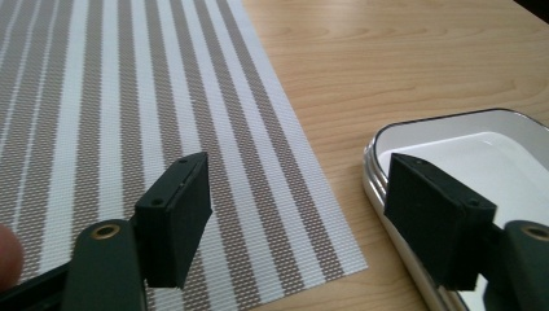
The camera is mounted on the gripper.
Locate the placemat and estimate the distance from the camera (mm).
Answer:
[131, 97], 189 mm
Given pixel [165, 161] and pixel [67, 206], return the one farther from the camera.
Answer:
pixel [165, 161]
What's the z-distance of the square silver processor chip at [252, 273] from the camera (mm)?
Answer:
not in frame
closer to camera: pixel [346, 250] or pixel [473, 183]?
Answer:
pixel [346, 250]
